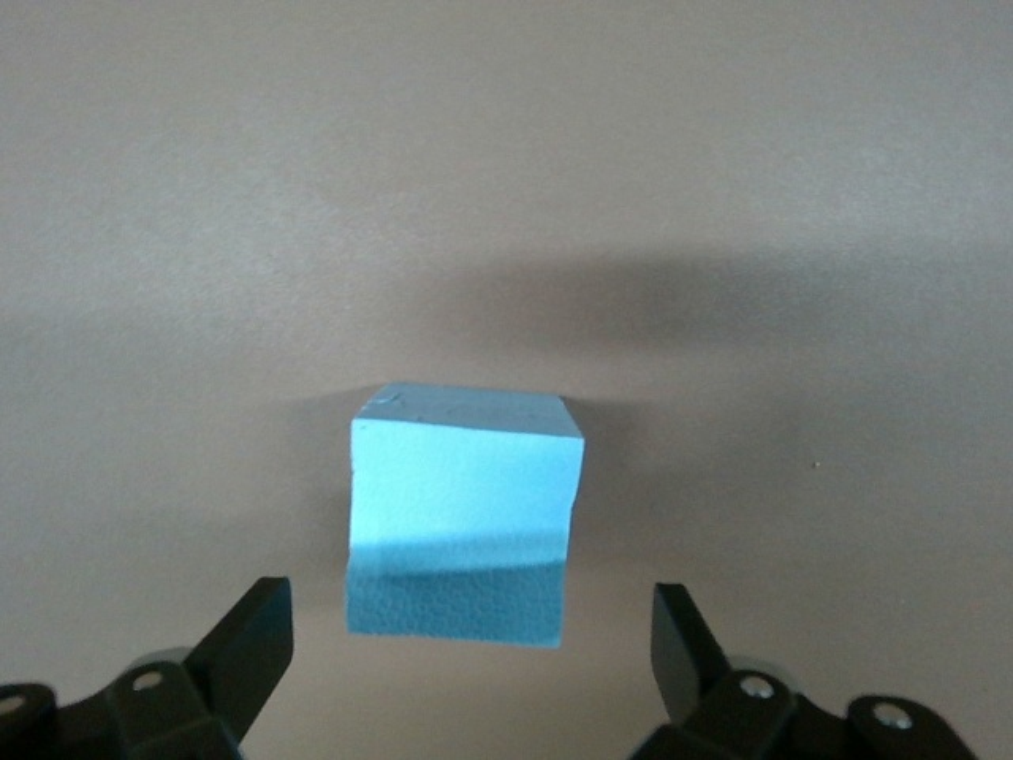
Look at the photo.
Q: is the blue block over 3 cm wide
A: yes
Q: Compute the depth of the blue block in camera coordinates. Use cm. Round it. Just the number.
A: 16
